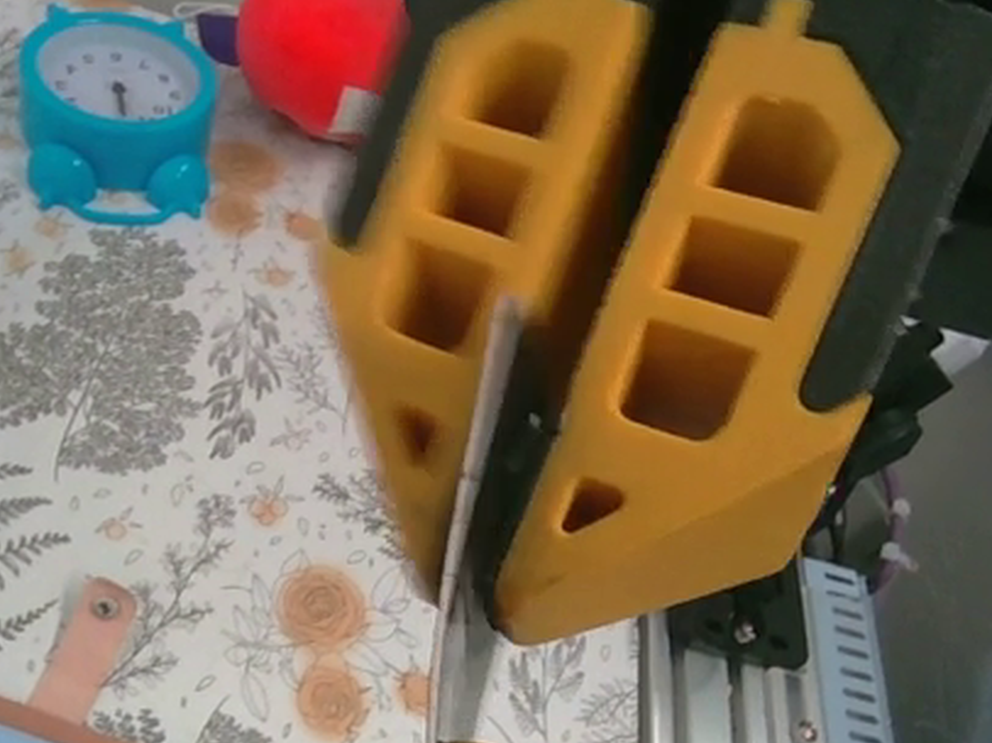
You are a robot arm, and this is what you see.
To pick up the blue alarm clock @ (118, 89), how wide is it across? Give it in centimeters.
about 9.9 cm

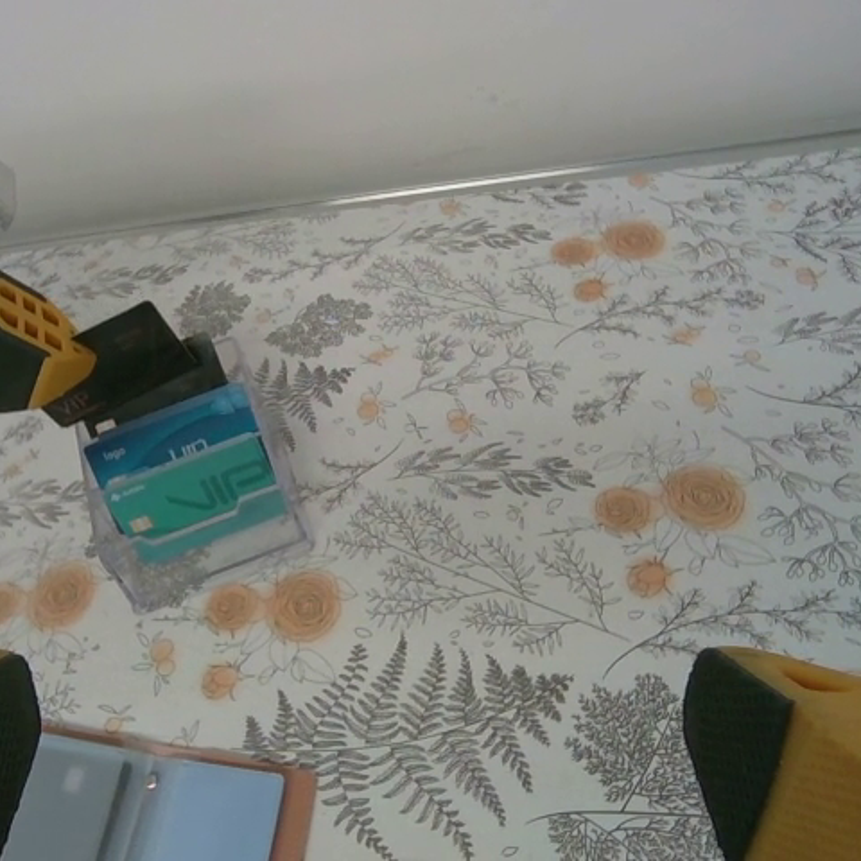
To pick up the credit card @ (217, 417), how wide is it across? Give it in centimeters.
about 2.8 cm

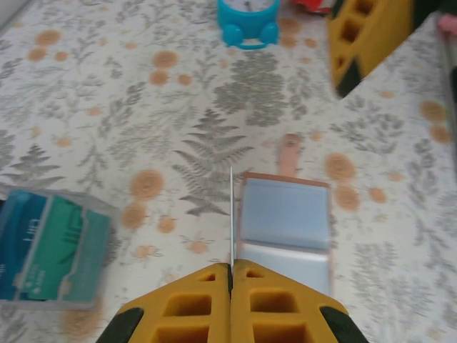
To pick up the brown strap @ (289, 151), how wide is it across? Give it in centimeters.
about 2.4 cm

